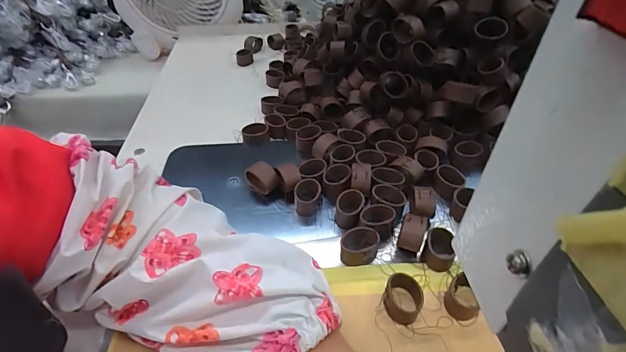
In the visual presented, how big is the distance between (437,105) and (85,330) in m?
0.385

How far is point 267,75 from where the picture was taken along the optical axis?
0.526 m

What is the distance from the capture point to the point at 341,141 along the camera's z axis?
0.373 m

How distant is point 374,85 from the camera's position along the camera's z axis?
40.3 centimetres

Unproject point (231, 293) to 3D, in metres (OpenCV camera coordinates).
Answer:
(-0.045, 0.065, 0.196)

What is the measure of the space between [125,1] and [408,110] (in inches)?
22.46

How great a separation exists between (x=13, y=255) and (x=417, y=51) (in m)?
0.382

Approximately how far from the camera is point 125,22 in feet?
2.259

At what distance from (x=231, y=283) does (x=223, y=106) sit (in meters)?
0.456

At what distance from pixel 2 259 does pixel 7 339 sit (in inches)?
1.59

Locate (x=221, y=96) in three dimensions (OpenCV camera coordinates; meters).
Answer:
(-0.158, -0.138, 0.612)

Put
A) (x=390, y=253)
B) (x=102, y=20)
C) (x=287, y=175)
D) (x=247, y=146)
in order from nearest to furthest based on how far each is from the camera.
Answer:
(x=390, y=253) < (x=287, y=175) < (x=247, y=146) < (x=102, y=20)

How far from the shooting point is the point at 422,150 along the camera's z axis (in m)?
0.371

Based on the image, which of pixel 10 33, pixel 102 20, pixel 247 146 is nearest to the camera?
pixel 247 146

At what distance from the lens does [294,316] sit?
0.195 metres

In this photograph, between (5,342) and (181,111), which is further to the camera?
(181,111)

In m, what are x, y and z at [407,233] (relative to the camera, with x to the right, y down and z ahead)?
(0.076, 0.047, 0.285)

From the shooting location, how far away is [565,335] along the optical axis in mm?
82

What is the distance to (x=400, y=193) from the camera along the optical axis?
323 mm

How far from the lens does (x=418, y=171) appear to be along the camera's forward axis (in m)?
0.344

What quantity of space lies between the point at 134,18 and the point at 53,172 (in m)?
0.581

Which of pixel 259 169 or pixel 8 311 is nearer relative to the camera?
pixel 8 311

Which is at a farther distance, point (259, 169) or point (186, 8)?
point (186, 8)
